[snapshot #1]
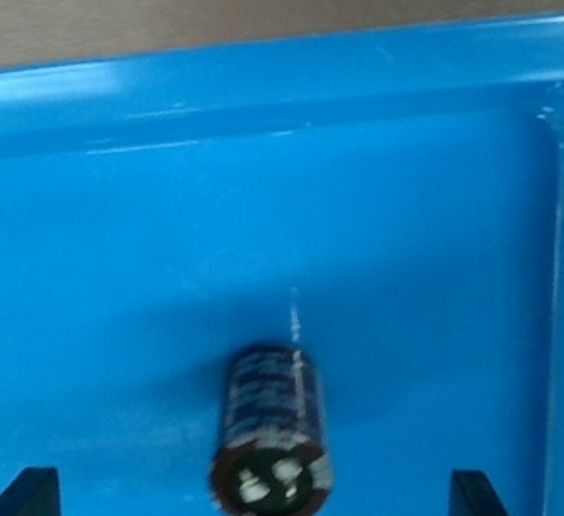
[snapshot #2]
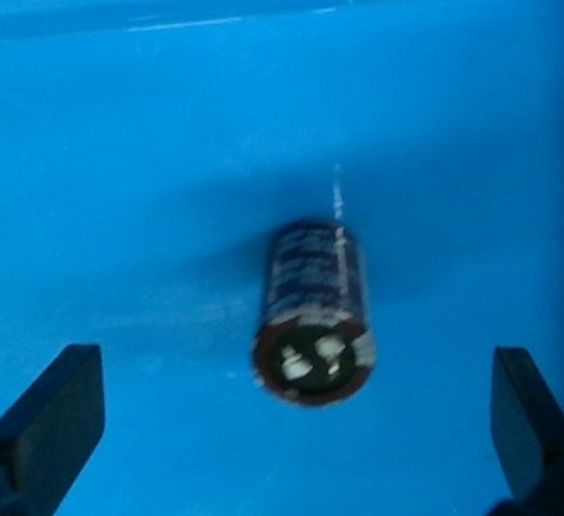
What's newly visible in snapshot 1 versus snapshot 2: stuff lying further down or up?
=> up
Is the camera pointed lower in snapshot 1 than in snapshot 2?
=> no
